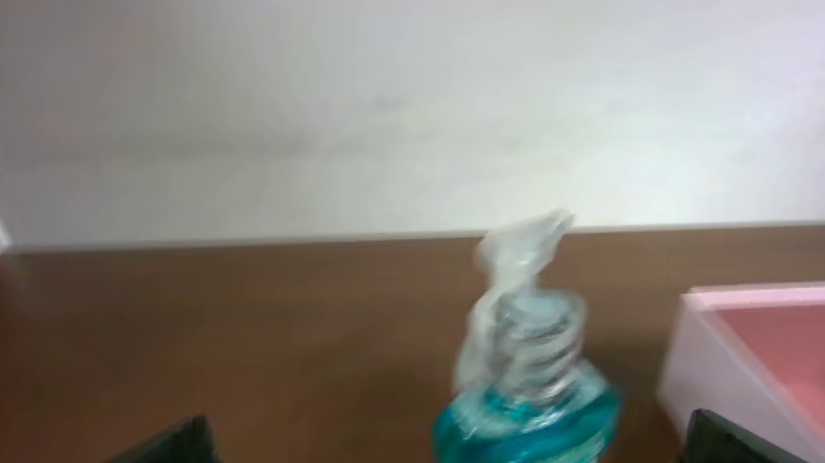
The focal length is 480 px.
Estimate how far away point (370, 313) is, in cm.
48.0
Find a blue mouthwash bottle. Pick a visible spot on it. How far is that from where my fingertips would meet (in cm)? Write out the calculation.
Where the fingertips would meet: at (448, 438), depth ~ 9.5 cm
Blue mouthwash bottle: at (523, 432), depth ~ 17.3 cm
Ahead = object depth - fingertip depth = 17.3 - 9.5 = 7.8 cm
Right of the fingertips ~ 2.6 cm
Down from the fingertips ~ 2.5 cm
Distance = sqrt(ahead**2 + right**2 + down**2) = sqrt(7.8**2 + 2.6**2 + 2.5**2) = 8.6 cm
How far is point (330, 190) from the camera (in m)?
0.608
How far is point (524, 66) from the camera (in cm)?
54.8
